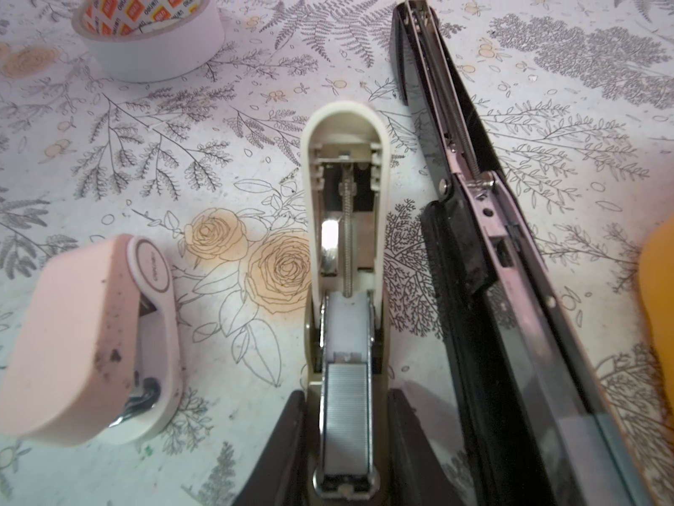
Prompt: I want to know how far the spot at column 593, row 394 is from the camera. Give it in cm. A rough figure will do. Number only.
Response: 7

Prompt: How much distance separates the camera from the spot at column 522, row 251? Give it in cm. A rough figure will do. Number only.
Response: 9

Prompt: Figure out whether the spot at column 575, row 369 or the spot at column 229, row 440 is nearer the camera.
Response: spot at column 575, row 369

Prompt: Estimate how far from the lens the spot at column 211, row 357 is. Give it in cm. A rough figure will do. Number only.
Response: 11

